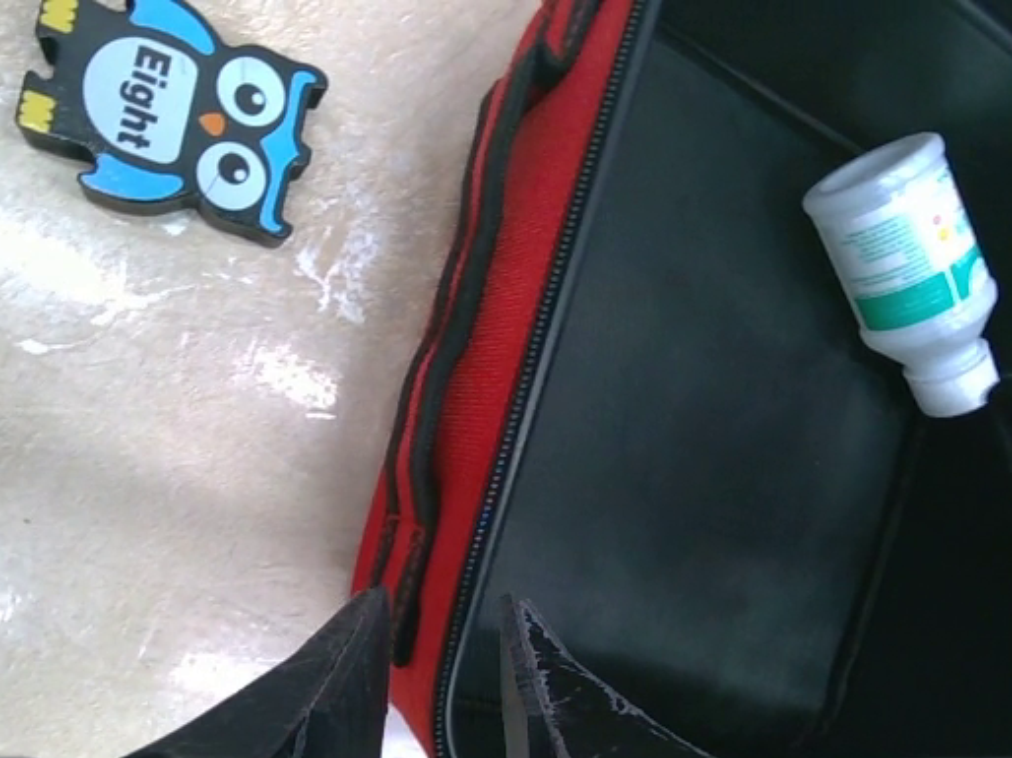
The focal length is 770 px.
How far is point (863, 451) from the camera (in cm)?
31.9
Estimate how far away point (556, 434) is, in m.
0.261
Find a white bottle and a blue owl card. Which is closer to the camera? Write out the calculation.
White bottle: at (890, 217), depth ≈ 25.5 cm
Blue owl card: at (182, 119), depth ≈ 19.7 cm
Compare the depths: 19.7 < 25.5
Closer to the camera: blue owl card
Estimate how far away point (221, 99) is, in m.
0.200
